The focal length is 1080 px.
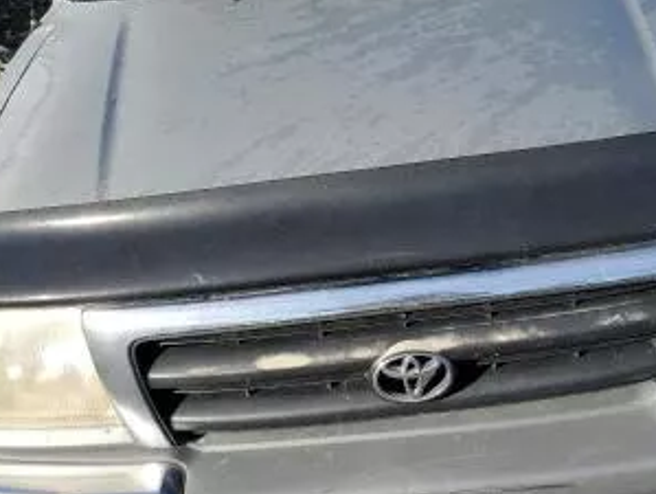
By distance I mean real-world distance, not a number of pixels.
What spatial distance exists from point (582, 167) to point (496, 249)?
0.20m

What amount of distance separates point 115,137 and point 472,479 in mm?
927

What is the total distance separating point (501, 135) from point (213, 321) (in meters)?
0.60

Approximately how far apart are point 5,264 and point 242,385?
1.43ft

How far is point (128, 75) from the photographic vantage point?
91.7 inches

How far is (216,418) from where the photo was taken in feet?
6.08

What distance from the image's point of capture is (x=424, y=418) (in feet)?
6.05

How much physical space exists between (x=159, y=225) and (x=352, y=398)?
0.43 m

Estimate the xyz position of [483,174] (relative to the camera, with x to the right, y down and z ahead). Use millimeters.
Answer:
(253, -118, 1749)

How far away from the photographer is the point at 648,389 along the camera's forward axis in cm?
184

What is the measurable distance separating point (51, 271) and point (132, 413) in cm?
28

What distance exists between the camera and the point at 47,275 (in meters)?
1.78

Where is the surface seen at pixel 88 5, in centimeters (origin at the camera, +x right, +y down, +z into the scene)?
(-62, -62, 277)

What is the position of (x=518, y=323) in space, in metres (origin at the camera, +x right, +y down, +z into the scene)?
(0.31, 0.12, 1.79)

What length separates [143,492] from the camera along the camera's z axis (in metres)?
1.82

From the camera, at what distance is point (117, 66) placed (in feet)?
7.81

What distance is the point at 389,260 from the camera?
1.71 m

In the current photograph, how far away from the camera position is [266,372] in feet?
5.97
